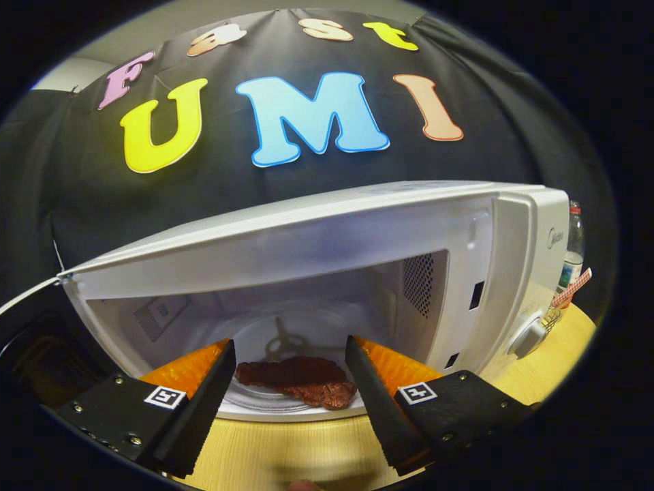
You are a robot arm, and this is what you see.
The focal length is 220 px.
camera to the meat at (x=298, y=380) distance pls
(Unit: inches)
7.1 inches
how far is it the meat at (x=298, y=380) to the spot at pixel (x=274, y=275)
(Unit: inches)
6.4 inches
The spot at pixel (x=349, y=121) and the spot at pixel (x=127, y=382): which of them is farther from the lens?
the spot at pixel (x=349, y=121)
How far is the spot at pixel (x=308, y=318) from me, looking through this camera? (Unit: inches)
11.1 inches
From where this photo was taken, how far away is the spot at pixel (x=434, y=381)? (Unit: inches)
3.0 inches
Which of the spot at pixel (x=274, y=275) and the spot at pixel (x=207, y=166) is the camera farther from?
the spot at pixel (x=207, y=166)
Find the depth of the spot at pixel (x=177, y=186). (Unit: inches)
17.5 inches
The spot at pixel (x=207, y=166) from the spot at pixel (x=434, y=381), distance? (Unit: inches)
22.7 inches
